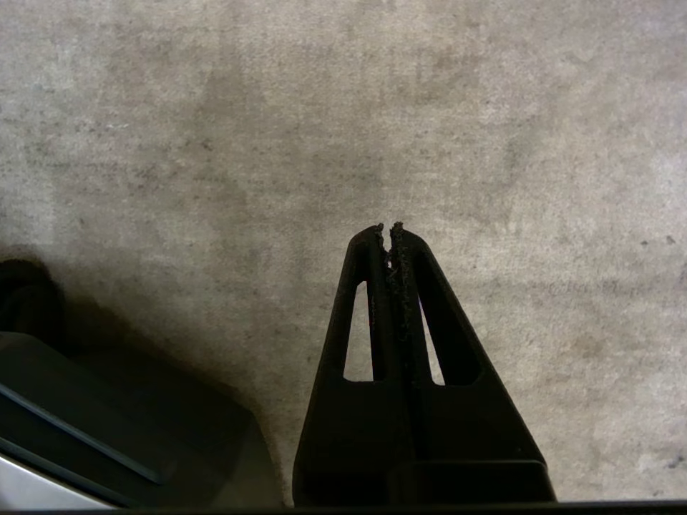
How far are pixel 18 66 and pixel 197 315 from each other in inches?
10.78

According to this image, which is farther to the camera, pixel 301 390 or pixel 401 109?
pixel 301 390

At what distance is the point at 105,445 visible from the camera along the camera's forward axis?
284mm

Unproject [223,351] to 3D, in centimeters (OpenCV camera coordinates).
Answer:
(-12.7, 9.9, 49.8)

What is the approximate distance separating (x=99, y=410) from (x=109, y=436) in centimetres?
1.9

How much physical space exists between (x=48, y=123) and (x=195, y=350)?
0.257m

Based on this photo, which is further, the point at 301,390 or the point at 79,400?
the point at 301,390

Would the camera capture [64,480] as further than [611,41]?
No

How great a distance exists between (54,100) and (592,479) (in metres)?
0.697

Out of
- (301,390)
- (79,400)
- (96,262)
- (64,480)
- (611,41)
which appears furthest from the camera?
(301,390)

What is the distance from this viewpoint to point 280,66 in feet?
1.331

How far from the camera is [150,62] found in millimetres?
404

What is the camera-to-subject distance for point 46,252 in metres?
0.460

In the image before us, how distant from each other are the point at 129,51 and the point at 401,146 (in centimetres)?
25.0

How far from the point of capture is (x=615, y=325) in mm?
492

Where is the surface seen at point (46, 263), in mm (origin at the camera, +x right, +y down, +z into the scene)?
(-296, 6, 463)

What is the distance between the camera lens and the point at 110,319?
484 millimetres

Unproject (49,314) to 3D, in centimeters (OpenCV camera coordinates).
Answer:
(-28.3, 5.4, 44.8)

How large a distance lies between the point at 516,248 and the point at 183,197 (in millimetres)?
326

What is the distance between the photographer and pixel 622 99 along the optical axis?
41.6cm

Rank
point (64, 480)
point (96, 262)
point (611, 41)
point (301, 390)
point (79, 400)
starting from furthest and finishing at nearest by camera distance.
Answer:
point (301, 390) → point (96, 262) → point (611, 41) → point (79, 400) → point (64, 480)

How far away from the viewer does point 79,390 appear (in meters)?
0.297

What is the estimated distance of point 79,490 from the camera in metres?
0.260
